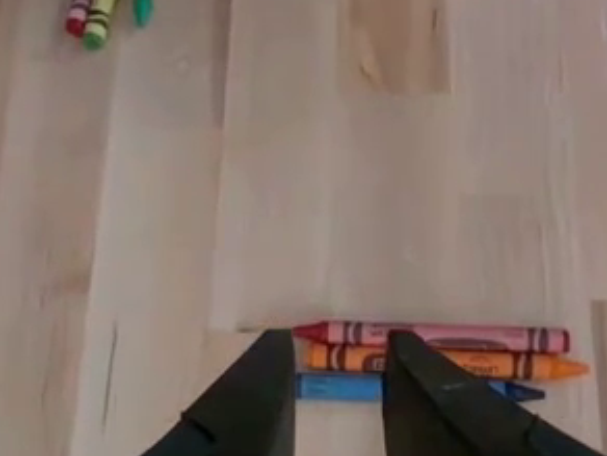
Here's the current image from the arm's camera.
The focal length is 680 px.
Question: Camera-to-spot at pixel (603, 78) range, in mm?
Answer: 257 mm

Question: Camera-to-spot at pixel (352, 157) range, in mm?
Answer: 255 mm

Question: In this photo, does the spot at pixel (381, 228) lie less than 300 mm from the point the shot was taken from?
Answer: yes

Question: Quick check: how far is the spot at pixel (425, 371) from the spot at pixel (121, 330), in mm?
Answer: 173 mm

